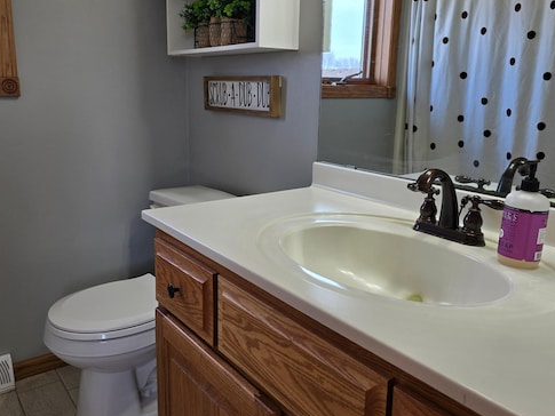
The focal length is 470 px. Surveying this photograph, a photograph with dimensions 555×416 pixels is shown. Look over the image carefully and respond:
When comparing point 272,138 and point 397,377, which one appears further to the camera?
point 272,138

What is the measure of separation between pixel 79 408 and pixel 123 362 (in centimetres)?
30

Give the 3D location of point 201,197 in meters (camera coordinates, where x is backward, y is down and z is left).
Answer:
(-1.95, -0.05, 0.32)

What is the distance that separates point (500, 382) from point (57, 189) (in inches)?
70.9

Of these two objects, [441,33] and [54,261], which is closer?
[441,33]

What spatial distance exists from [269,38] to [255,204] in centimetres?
55

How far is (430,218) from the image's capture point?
42.4 inches

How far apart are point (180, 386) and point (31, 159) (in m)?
1.16

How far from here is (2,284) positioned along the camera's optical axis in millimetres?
1856

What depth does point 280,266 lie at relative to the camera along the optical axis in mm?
856

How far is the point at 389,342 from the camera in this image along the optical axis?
614mm

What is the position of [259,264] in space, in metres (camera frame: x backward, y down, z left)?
(-0.86, 0.10, 0.03)

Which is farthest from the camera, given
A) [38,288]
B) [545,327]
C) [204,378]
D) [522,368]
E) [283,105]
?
[38,288]

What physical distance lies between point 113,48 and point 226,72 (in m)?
0.49

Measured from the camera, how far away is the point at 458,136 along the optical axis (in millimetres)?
1175

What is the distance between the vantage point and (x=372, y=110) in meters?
1.42

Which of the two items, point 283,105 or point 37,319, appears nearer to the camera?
point 283,105

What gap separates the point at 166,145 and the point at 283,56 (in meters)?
0.81

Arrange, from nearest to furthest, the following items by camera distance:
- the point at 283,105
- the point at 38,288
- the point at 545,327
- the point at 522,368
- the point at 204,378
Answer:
1. the point at 522,368
2. the point at 545,327
3. the point at 204,378
4. the point at 283,105
5. the point at 38,288

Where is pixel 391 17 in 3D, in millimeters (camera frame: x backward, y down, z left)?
(-1313, -543, -326)

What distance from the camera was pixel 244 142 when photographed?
1.86m

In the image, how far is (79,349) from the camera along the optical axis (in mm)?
1520

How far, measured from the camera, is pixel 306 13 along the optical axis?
148 centimetres
